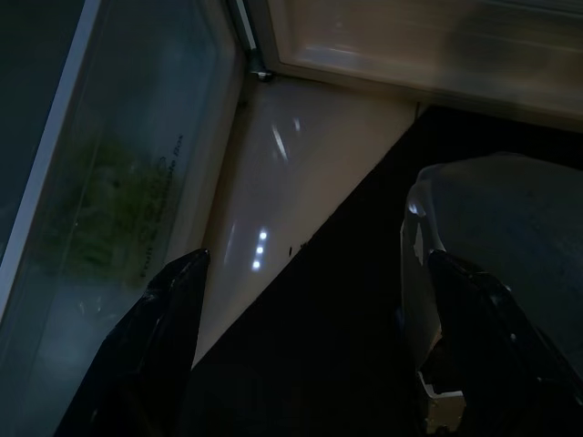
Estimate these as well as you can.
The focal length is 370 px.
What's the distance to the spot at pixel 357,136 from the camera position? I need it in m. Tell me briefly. Close to 0.508 metres.
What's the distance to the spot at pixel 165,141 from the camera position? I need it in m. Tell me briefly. Close to 0.410 metres.
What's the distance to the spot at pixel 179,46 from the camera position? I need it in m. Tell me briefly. Close to 0.403 metres.
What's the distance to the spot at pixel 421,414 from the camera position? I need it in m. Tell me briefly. Close to 0.399 metres.
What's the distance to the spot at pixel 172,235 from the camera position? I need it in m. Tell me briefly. Close to 0.449 metres.
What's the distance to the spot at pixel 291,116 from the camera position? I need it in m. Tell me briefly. Close to 0.511 metres.
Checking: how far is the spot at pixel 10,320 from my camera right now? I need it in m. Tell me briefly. Roughly 0.254 metres.
